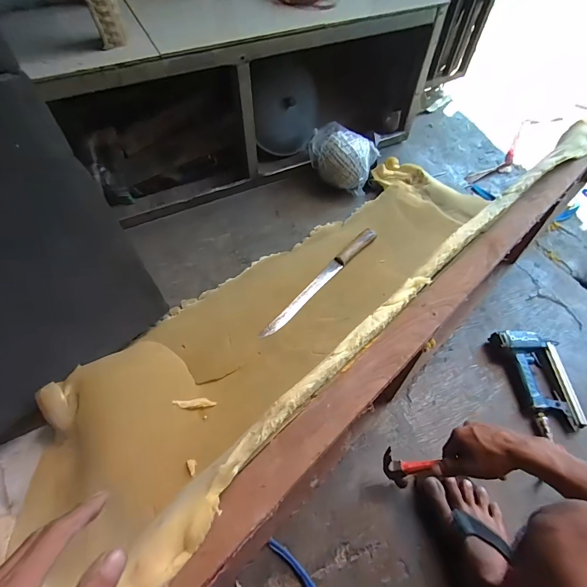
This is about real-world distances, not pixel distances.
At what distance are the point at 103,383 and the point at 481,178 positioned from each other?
55.26 inches

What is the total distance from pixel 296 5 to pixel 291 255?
672 millimetres

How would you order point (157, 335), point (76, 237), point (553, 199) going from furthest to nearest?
point (157, 335)
point (76, 237)
point (553, 199)

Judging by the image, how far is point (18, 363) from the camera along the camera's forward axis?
0.587 m

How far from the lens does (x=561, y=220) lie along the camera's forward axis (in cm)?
118.5

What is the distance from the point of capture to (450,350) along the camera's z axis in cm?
75.5

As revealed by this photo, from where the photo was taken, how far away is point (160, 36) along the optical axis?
81.3 cm

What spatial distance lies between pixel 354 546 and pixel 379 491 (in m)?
0.097

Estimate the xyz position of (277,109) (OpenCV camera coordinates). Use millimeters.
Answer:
(-44, -509, 926)

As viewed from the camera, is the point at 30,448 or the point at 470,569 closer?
the point at 470,569

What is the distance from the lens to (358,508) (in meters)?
0.591

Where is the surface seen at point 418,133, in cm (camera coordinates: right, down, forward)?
(54.2, -69.3, 145.3)

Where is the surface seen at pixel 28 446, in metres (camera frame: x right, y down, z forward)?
(-0.496, 0.286, 0.626)

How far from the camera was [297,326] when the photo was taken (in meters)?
0.760

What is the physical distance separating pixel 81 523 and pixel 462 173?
1.484 meters

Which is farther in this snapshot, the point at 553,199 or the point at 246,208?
the point at 246,208

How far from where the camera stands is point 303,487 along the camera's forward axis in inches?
23.28

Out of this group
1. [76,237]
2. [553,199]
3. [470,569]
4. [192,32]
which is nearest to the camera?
[470,569]

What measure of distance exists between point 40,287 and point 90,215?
0.515ft

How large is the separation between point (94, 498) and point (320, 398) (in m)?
0.228

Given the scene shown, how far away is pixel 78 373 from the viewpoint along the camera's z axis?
0.626 m

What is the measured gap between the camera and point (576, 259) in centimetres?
107.0

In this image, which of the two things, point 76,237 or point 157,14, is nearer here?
point 76,237
